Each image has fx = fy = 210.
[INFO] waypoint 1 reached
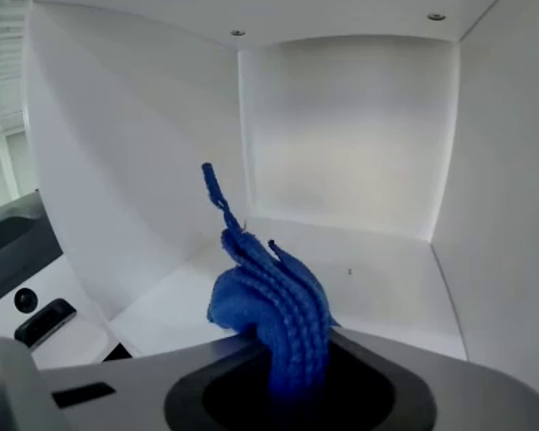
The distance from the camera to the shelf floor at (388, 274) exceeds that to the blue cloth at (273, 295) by 7.8 cm.
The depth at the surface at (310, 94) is 23.1 cm.
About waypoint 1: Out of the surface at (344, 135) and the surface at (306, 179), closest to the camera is the surface at (344, 135).
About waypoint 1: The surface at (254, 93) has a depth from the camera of 26.7 cm.
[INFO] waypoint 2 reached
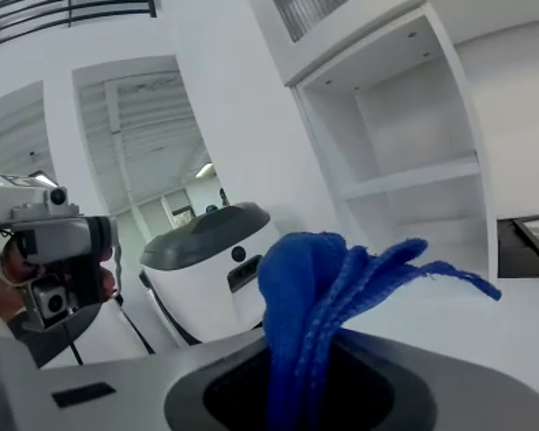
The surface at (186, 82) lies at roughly 139.3 cm from the camera.
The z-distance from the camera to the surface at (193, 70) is 125.2 cm.
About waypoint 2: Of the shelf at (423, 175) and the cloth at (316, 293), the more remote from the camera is the shelf.
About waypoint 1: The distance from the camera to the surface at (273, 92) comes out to 25.4 cm.
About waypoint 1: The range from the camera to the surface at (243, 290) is 9.9 cm.
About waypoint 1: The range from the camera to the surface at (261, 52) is 23.8 cm.
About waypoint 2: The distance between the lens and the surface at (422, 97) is 38.6 cm.
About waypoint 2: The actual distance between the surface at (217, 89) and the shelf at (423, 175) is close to 119.2 cm.
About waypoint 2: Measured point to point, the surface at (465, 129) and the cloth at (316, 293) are 54.2 cm apart.
